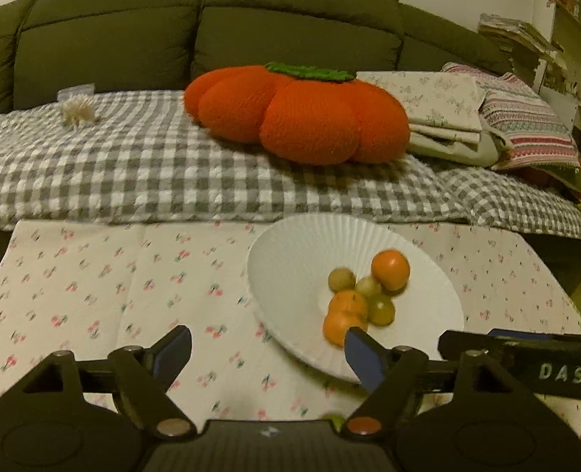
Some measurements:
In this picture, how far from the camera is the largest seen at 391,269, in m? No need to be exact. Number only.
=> 0.30
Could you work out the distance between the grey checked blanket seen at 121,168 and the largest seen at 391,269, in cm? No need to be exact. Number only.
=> 34
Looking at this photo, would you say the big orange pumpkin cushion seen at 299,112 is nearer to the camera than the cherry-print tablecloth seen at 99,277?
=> Nope.
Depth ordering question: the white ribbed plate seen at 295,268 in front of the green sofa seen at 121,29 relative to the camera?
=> Yep.
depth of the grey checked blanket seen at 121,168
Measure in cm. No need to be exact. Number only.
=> 36
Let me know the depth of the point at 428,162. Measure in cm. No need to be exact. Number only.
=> 67
